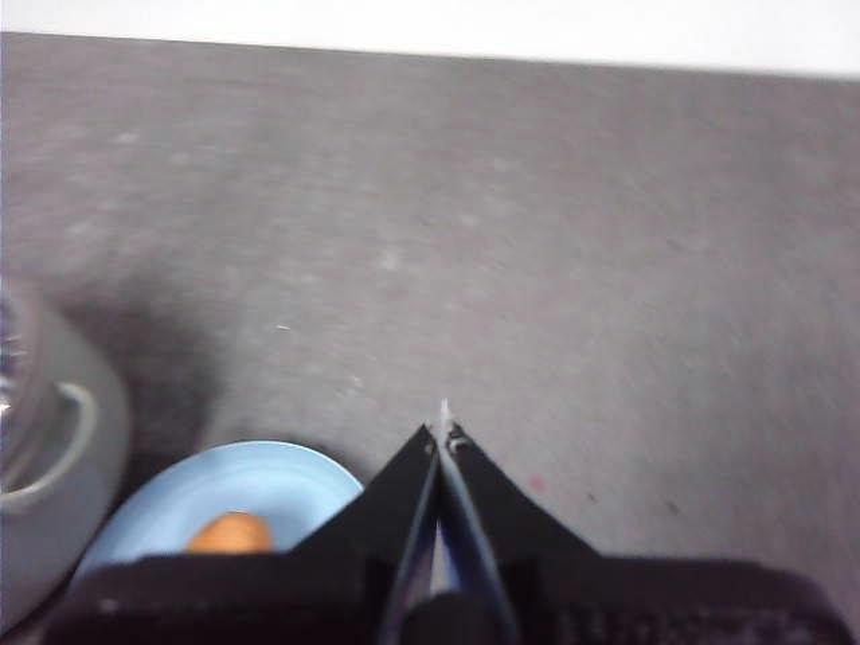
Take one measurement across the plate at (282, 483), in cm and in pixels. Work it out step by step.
Actual size ≈ 16.0 cm
Edge pixels: (114, 515), (359, 483)
Size in pixels = √((359 - 114)² + (515 - 483)²) = 247 px
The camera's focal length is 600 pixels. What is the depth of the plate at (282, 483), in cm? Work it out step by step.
Distance from the camera = focal length × actual size / size in pixels = 600 × 16.0 / 247 = 38.9 cm
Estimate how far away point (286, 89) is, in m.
0.715
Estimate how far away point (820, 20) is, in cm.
63.1
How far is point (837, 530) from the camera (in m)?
0.389
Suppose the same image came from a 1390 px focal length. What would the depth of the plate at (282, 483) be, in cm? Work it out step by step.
Distance from the camera = focal length × actual size / size in pixels = 1390 × 16.0 / 247 = 90.0 cm
